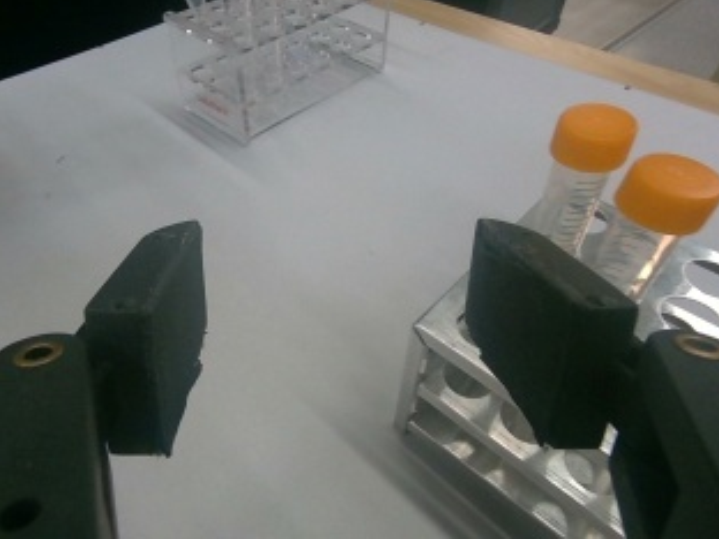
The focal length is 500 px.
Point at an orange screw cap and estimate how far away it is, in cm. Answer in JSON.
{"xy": [595, 132], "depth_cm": 13.9}
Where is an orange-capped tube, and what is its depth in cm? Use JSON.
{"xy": [669, 194], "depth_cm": 11.8}
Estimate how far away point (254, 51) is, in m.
0.32
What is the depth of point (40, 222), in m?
0.31
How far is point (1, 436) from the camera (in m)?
0.06
